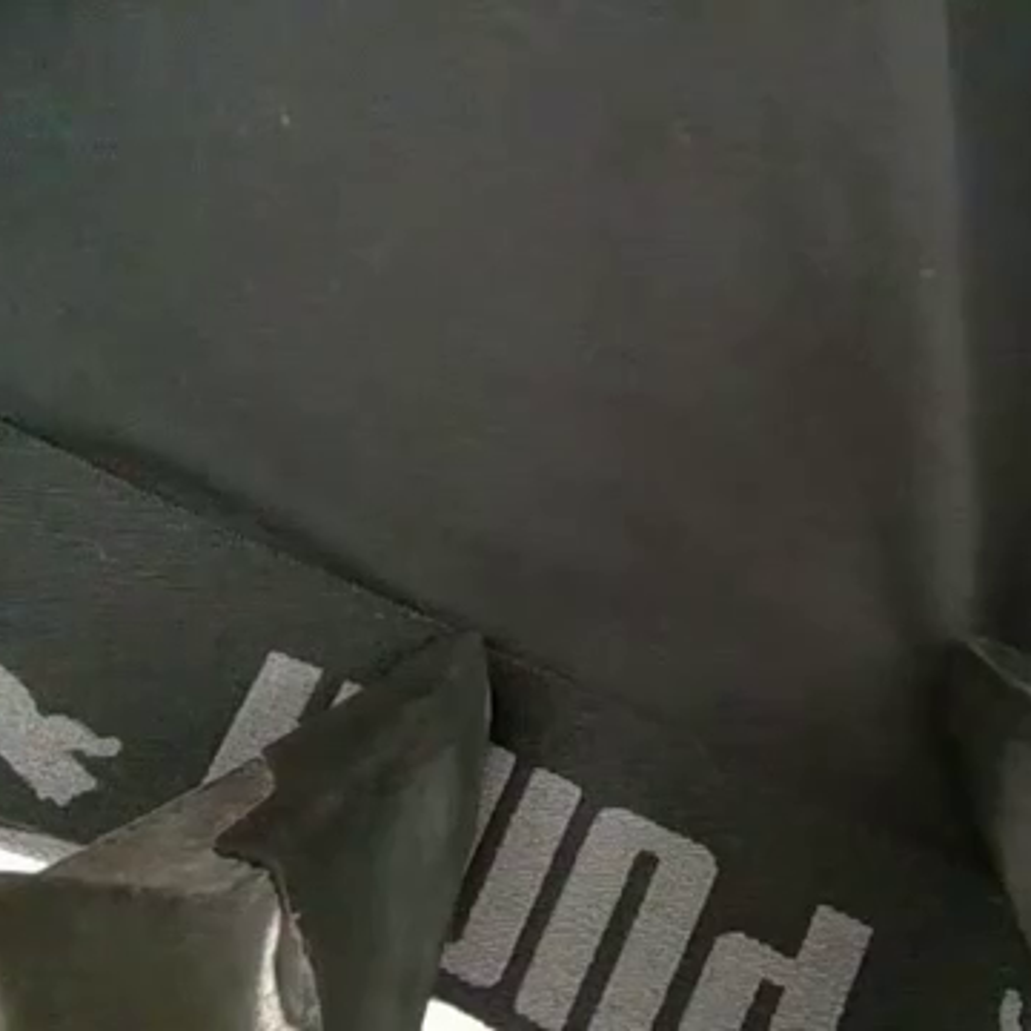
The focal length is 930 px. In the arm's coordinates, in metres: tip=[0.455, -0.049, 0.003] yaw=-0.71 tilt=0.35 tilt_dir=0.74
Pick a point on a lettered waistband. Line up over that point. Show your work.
Lettered waistband: pixel (562, 889)
Going straight down, the gripper lands at: (713, 684)
Error right in the image: about -0.018 m
Error up in the image: about -0.022 m
Image right, in the arm's axes = (cos(yaw), sin(yaw)) = (cos(-0.71), sin(-0.71)) = (0.758, -0.652)
Image up, in the arm's axes = (-sin(yaw), cos(yaw)) = (0.652, 0.758)
Move = error right * image right + error up * image up = -0.018 * (0.758, -0.652) + (-0.022) * (0.652, 0.758) = (-0.028, -0.005) m
New position = tip + move = (0.455, -0.049) + (-0.028, -0.005) = (0.427, -0.054) m
Distance to move = sqrt((-0.028)^2 + (-0.005)^2) = 0.028 m
Lined up before the move (within 0.02 m)? 0.028 >= 0.02, so no
